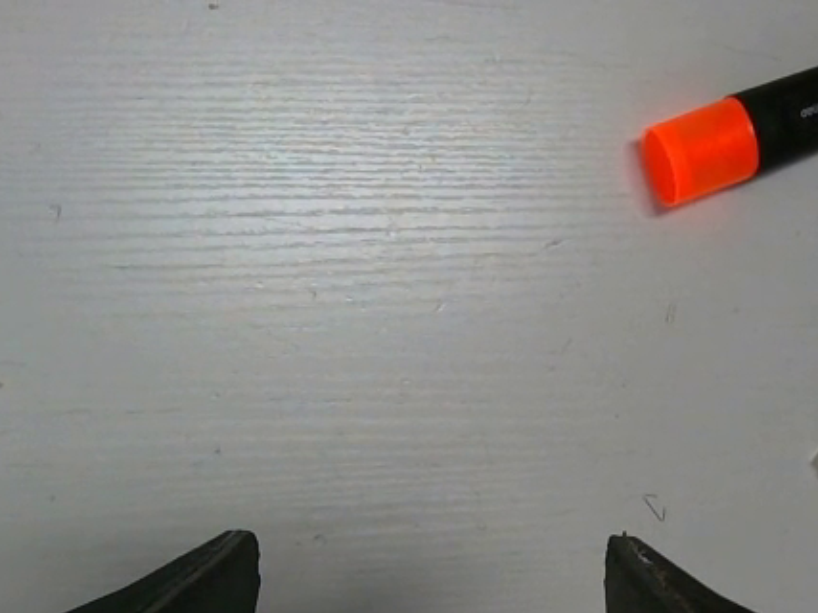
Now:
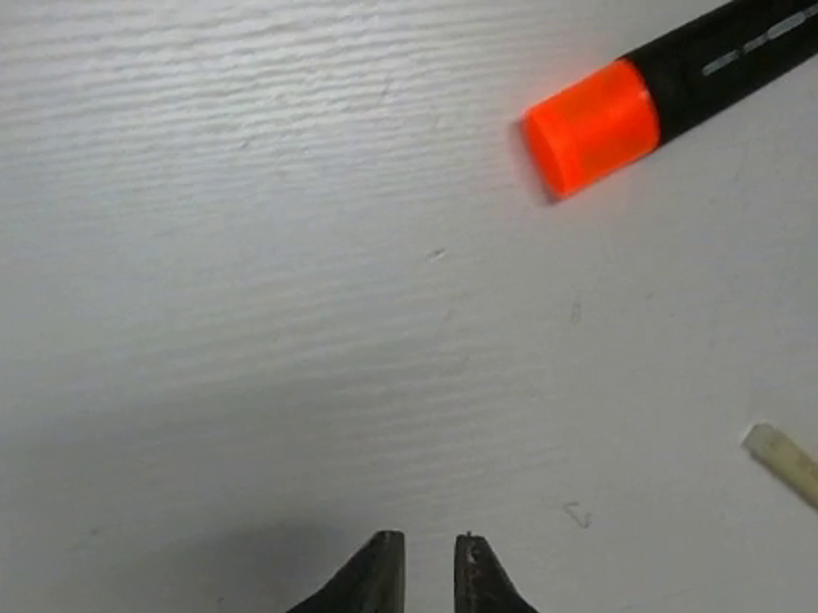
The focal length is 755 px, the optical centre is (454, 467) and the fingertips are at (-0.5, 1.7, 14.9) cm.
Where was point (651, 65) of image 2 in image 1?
[756, 104]
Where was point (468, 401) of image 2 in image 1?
[566, 384]
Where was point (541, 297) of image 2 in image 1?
[640, 297]
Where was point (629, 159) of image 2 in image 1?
[731, 182]
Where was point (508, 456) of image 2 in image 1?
[598, 442]
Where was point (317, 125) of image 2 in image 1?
[468, 120]
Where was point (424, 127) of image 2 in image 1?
[556, 134]
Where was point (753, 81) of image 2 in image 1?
out of view
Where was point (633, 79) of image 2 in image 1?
[740, 113]
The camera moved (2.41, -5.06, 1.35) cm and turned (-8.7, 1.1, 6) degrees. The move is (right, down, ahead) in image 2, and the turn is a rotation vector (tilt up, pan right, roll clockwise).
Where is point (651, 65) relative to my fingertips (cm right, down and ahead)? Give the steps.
Same point in image 1: (756, 104)
Lens distortion: small
With the camera's turn undone = (756, 104) rotated by (8.7, -1.1, -6) degrees = (718, -79)
Shift in y = -79 − 65 = -144 px
Pixels from centre = -79 − 467 = -546 px
Depth = (focal length × move down − pixels from centre × move ahead) ÷ shift = (755 × (-5.06) − (-546) × 1.35) ÷ (-144) = (-3820.3 − (-737.1)) ÷ (-144) = -3083.2 ÷ (-144) = 21.4 cm
Right of the camera = (x − centre x) × depth ÷ focal length = (651 − 454) × 21.4 ÷ 755 = 5.6 cm
Down from the camera = (y − centre y) × depth ÷ focal length = (65 − 467) × 21.4 ÷ 755 = -11.4 cm
From the fingertips = (right, down, depth) − fingertips = (5.6, -11.4, 21.4) − (-0.5, 1.7, 14.9) = (6.1, -13.1, 6.5) cm
Would the fingertips close on that exact spot? no
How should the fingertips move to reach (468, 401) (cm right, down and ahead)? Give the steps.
Same point in image 1: (566, 384)
Lens distortion: small
With the camera's turn undone = (566, 384) rotated by (8.7, -1.1, -6) degrees = (539, 255)
Shift in y = 255 − 401 = -146 px
Pixels from centre = 255 − 467 = -212 px
Depth = (focal length × move down − pixels from centre × move ahead) ÷ shift = (755 × (-5.06) − (-212) × 1.35) ÷ (-146) = (-3820.3 − (-286.2)) ÷ (-146) = -3534.1 ÷ (-146) = 24.2 cm
Right of the camera = (x − centre x) × depth ÷ focal length = (468 − 454) × 24.2 ÷ 755 = 0.4 cm
Down from the camera = (y − centre y) × depth ÷ focal length = (401 − 467) × 24.2 ÷ 755 = -2.1 cm
From the fingertips = (right, down, depth) − fingertips = (0.4, -2.1, 24.2) − (-0.5, 1.7, 14.9) = (0.9, -3.8, 9.3) cm
Would the fingertips close on that exact spot? no
